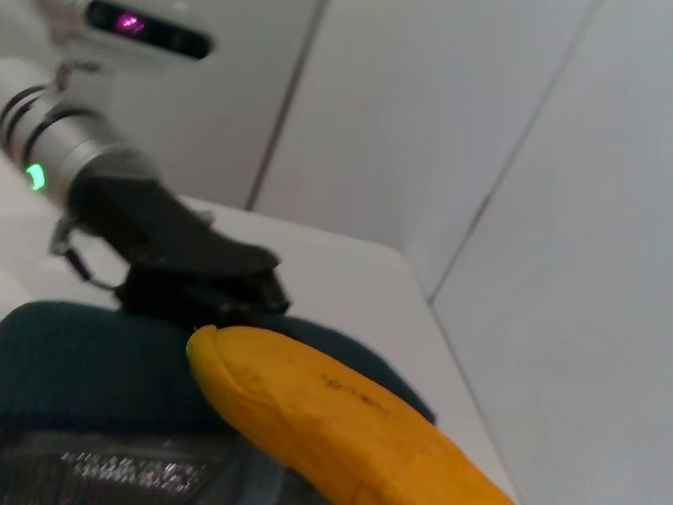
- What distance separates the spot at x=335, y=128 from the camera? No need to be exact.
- about 1124mm
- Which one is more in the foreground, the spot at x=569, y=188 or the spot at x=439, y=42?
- the spot at x=569, y=188
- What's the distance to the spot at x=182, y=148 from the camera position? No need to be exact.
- about 1500mm
